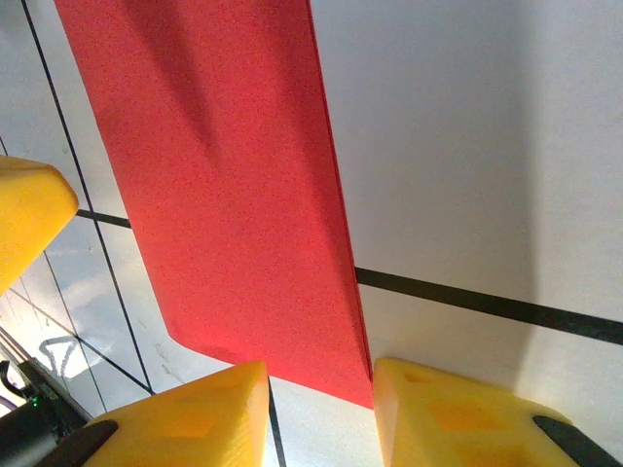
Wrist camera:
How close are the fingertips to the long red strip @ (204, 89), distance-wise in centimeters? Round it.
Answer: 8
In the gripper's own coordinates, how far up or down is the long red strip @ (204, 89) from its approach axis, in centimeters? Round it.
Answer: up 6
